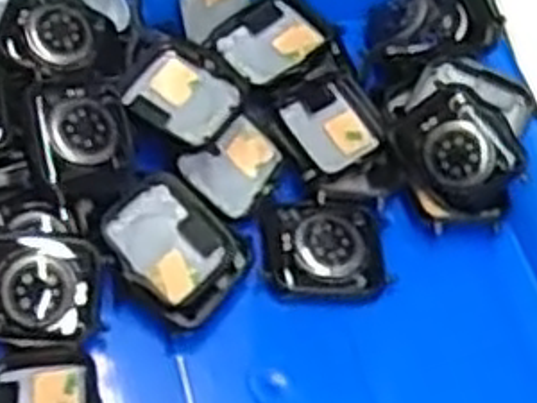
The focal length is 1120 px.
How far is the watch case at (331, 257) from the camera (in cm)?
40.9
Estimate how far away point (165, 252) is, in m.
0.384
